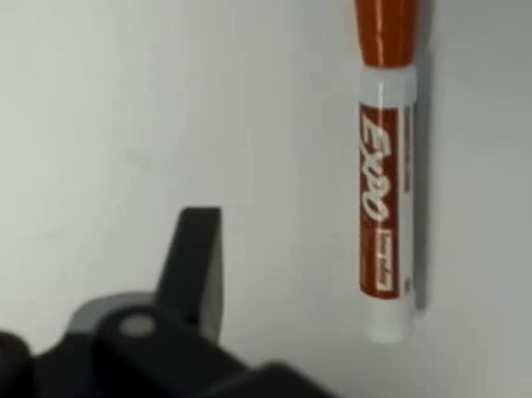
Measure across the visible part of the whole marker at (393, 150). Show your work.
True span ≈ 1.8 cm
Opposite edges: (357, 150), (415, 150)
Span in pixels = 415 - 357 = 58 px
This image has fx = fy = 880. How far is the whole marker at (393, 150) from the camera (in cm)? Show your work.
Depth = focal length * true span / span in pixels = 880 * 1.8 / 58 = 27.3 cm
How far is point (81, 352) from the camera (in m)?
0.12
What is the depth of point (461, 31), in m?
0.26
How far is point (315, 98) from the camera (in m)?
0.27
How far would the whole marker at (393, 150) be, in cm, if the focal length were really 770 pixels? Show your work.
Depth = focal length * true span / span in pixels = 770 * 1.8 / 58 = 23.9 cm
